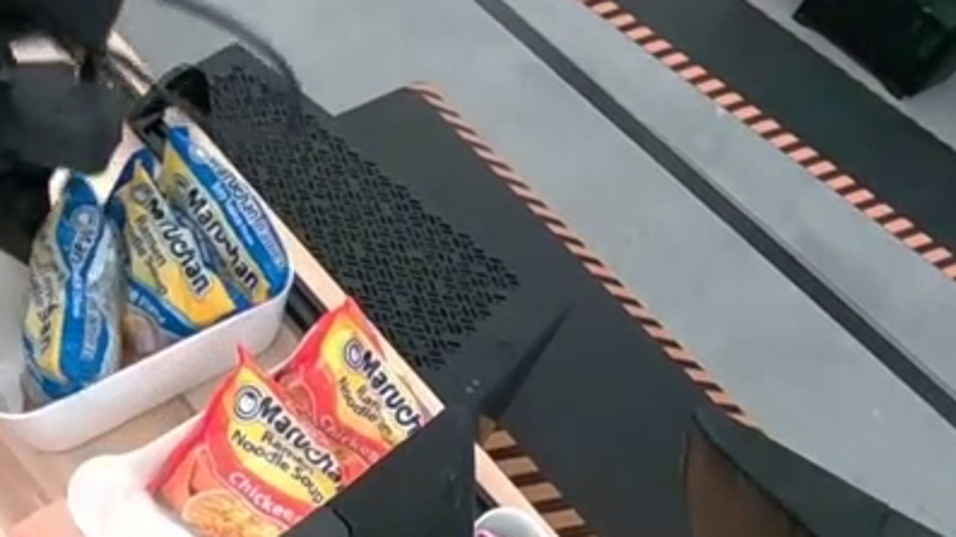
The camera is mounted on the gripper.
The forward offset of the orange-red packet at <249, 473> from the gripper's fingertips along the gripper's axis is 0.302 m.
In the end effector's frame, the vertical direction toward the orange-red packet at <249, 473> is down.
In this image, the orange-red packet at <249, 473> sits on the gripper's left.
